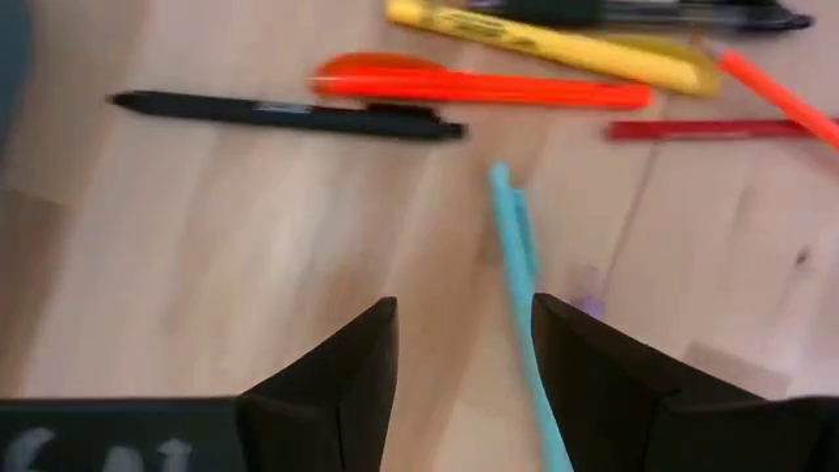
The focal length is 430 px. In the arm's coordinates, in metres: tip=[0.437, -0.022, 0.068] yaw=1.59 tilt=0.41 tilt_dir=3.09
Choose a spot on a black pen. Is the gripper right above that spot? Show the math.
Black pen: at (281, 114)
Where the gripper would land: (443, 294)
Error right in the image: about -0.067 m
Error up in the image: about 0.074 m
Image right, in the arm's axes = (cos(yaw), sin(yaw)) = (cos(1.59), sin(1.59)) = (-0.019, 1.000)
Image up, in the arm's axes = (-sin(yaw), cos(yaw)) = (-1.000, -0.019)
Move = error right * image right + error up * image up = -0.067 * (-0.019, 1.000) + 0.074 * (-1.000, -0.019) = (-0.073, -0.068) m
Goal = tip + move = (0.437, -0.022) + (-0.073, -0.068) = (0.364, -0.090) m
Distance to move = sqrt((-0.073)^2 + (-0.068)^2) = 0.100 m
Lined up (within 0.02 m)? 0.100 >= 0.02, so no
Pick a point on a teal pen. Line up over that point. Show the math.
Teal pen: at (521, 274)
Where the gripper would land: (443, 294)
Error right in the image: about 0.032 m
Error up in the image: about 0.008 m
Image right, in the arm's axes = (cos(yaw), sin(yaw)) = (cos(1.59), sin(1.59)) = (-0.019, 1.000)
Image up, in the arm's axes = (-sin(yaw), cos(yaw)) = (-1.000, -0.019)
Move = error right * image right + error up * image up = 0.032 * (-0.019, 1.000) + 0.008 * (-1.000, -0.019) = (-0.009, 0.032) m
Goal = tip + move = (0.437, -0.022) + (-0.009, 0.032) = (0.428, 0.010) m
Distance to move = sqrt((-0.009)^2 + 0.032^2) = 0.033 m
Lined up to begin with (within 0.02 m)? 0.033 >= 0.02, so no
